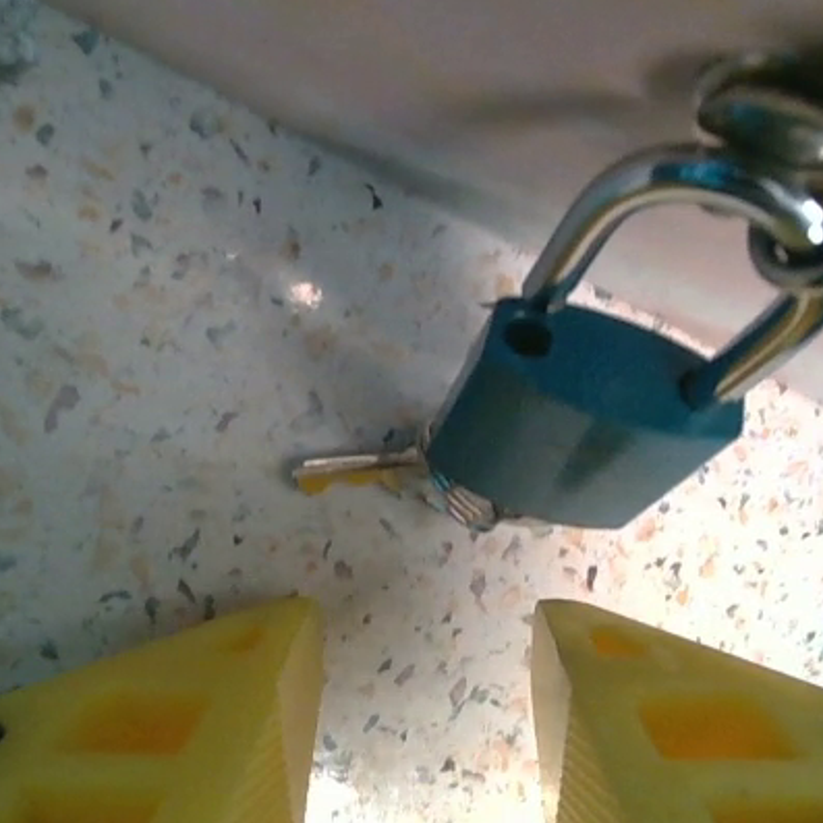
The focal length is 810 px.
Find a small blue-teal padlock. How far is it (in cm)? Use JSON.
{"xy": [577, 413], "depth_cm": 7.0}
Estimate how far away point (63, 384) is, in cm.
8.2
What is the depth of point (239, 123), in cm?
9.0
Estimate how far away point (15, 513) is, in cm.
8.0
